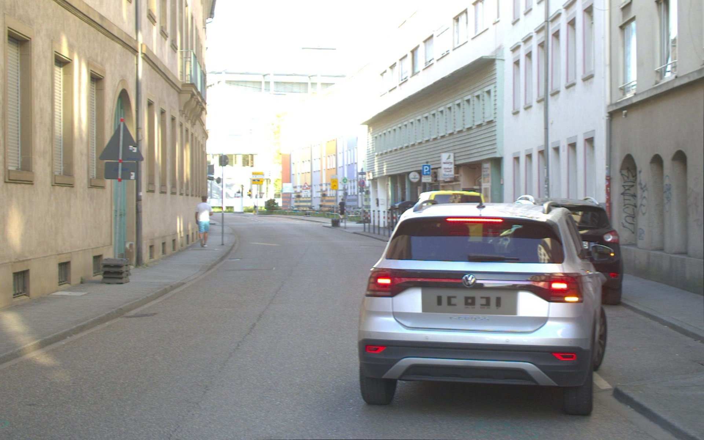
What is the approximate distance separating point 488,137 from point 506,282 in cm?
3801

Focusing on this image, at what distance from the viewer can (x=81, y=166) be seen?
22378 millimetres

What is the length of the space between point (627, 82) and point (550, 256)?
62.5ft

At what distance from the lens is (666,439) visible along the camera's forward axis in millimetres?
8367

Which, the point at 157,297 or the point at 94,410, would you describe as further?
the point at 157,297

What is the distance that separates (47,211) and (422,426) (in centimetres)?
1254

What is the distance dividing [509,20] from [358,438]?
3717 centimetres

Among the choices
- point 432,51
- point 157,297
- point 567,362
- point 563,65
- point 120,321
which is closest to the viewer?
point 567,362

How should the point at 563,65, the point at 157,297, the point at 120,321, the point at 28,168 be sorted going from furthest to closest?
the point at 563,65 > the point at 157,297 > the point at 28,168 > the point at 120,321

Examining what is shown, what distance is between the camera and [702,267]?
20680mm

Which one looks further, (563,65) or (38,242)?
(563,65)

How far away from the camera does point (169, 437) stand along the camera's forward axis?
8004 mm

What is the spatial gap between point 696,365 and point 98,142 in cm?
1433

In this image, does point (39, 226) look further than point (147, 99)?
No

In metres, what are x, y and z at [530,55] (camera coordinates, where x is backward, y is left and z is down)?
(-40.04, -5.77, -5.07)

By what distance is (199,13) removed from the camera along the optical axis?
4291cm

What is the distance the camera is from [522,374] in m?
8.67

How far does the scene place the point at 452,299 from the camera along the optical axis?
879 cm

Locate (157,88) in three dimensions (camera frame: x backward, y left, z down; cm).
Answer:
(-3015, 460, -302)

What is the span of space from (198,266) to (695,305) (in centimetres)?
1257

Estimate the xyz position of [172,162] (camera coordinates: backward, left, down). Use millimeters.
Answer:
(-34207, 4832, -1423)

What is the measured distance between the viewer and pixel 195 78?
3851cm

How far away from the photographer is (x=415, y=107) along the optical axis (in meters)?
63.9
